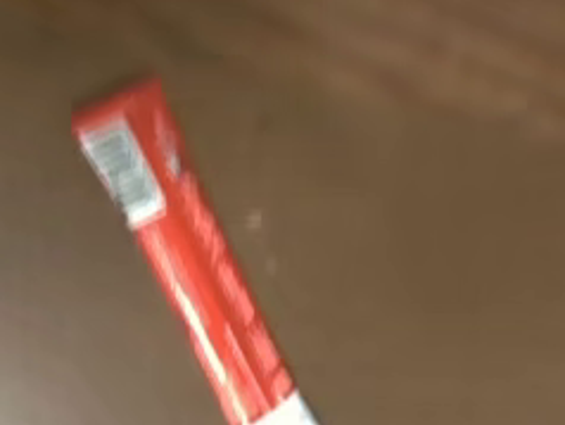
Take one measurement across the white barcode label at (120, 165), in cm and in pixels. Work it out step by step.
Real size ≈ 3.4 cm
Edge pixels: (100, 128), (149, 220)
Size in pixels = √((149 - 100)² + (220 - 128)²) = 104 px
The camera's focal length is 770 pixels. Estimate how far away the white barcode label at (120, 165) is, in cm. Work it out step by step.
Distance = focal length × real size / size in pixels = 770 × 3.4 / 104 = 25.2 cm
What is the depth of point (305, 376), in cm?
29.3
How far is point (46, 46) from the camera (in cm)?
24.9
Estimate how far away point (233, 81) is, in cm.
27.3
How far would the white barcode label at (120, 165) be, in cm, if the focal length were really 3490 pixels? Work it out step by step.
Distance = focal length × real size / size in pixels = 3490 × 3.4 / 104 = 114.1 cm
